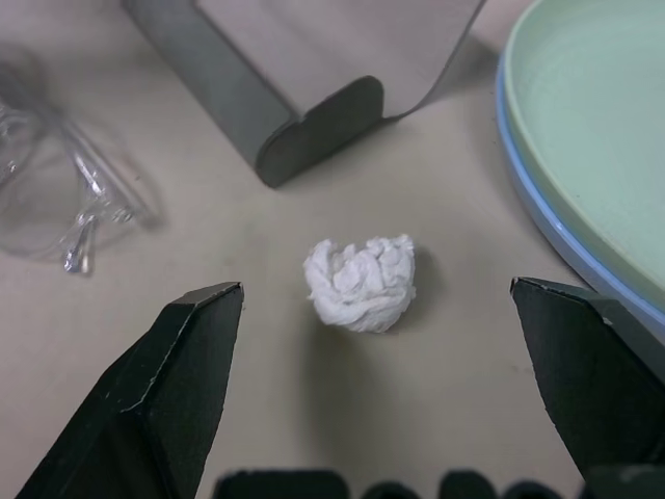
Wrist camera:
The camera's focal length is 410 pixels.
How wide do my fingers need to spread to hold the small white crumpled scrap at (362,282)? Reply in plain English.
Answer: The estimated width of the small white crumpled scrap at (362,282) is 3.1 centimetres.
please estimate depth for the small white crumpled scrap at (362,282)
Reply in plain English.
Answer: Seen from the camera, the small white crumpled scrap at (362,282) lies at a depth of 12.1 centimetres.
